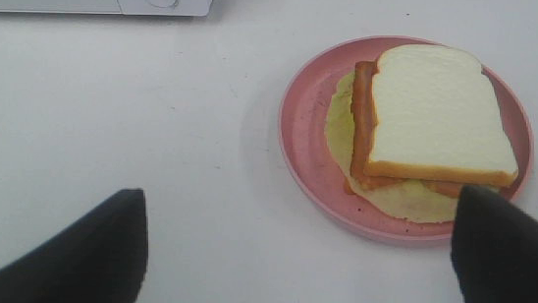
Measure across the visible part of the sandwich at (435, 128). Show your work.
Physical size ≈ 13.5 cm
Edge pixels: (340, 167), (497, 103)
Apparent size = sqrt((497 - 340)^2 + (167 - 103)^2) = 170 px
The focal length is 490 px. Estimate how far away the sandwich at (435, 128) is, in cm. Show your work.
Distance from the camera = focal length * physical size / apparent size = 490 * 13.5 / 170 = 38.9 cm
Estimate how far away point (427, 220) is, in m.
0.36
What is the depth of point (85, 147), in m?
0.43
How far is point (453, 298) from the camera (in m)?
0.34
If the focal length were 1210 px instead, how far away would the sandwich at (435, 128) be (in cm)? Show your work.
Distance from the camera = focal length * physical size / apparent size = 1210 * 13.5 / 170 = 96.1 cm
